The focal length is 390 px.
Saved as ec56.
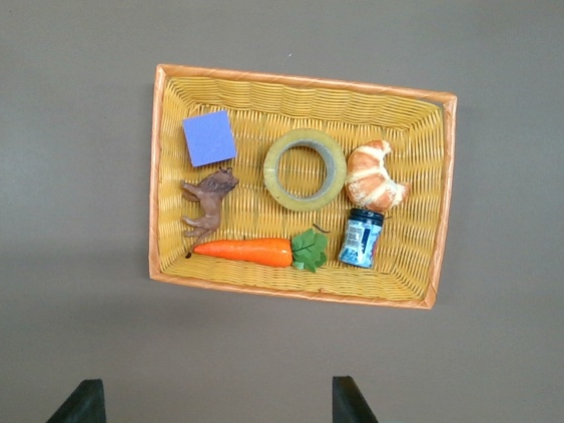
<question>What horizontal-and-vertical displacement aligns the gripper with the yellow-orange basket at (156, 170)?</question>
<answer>Left 10.1 cm, up 11.2 cm.</answer>
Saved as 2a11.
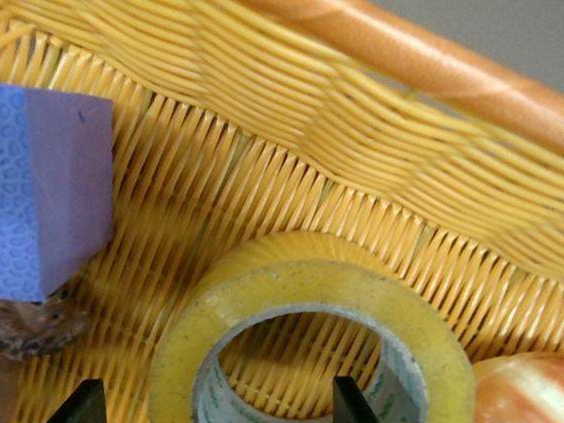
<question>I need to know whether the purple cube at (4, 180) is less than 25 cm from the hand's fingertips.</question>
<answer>Yep.</answer>
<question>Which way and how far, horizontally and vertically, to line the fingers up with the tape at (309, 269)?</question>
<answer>Right 3.0 cm, up 5.6 cm.</answer>
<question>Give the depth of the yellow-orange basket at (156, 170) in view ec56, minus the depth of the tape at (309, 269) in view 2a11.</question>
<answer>38.0 cm.</answer>
